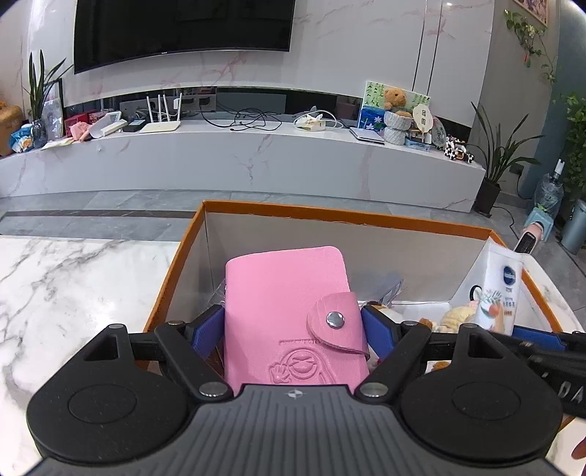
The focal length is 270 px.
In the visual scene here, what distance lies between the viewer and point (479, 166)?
127.3 centimetres

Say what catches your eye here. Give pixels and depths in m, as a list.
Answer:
- orange-rimmed box [330, 212]: 0.222 m
- white marble table [73, 286]: 0.256 m
- tube [498, 289]: 0.126 m
- pink snap-button card wallet [289, 315]: 0.115 m

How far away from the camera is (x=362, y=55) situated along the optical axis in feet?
3.619

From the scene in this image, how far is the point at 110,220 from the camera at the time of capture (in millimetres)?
1013

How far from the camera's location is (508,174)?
1.541 metres

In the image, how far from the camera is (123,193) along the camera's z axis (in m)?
1.201

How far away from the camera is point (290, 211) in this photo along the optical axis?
22.0 cm

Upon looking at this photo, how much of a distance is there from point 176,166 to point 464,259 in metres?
1.245

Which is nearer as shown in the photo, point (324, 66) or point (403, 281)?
point (403, 281)

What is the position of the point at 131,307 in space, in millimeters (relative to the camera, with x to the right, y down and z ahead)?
(-175, 67, 251)

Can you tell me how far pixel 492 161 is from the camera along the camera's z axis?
1286 millimetres

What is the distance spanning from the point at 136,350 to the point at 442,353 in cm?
10.8

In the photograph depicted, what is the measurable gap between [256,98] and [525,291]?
4.689ft

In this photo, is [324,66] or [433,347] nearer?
[433,347]

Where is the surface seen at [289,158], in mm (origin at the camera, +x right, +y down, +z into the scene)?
(-21, -392, 1201)

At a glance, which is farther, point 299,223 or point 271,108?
point 271,108

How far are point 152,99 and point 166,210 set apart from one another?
62.7 centimetres

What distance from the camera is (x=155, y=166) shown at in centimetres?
116.5
